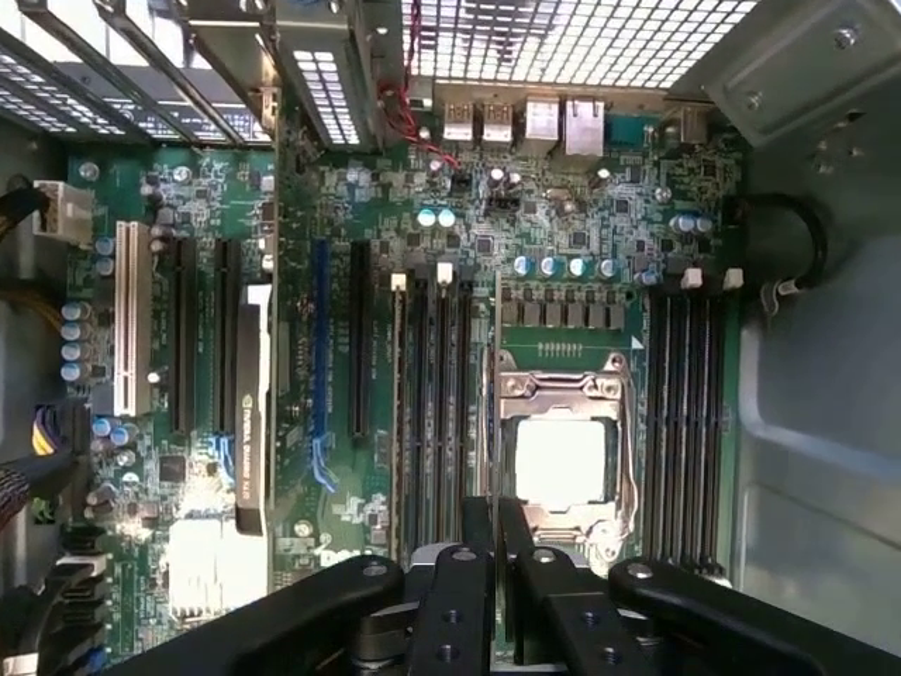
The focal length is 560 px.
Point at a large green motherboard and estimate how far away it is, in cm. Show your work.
Location: (383, 285)
Endpoints: (96, 405), (728, 290)
Span in pixels = √((728 − 96)² + (405 − 290)²) = 642 px
True span ≈ 29.5 cm
Depth = focal length × true span / span in pixels = 560 × 29.5 / 642 = 25.7 cm
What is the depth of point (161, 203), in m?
0.255
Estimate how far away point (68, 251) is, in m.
0.251
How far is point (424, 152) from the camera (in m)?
0.262
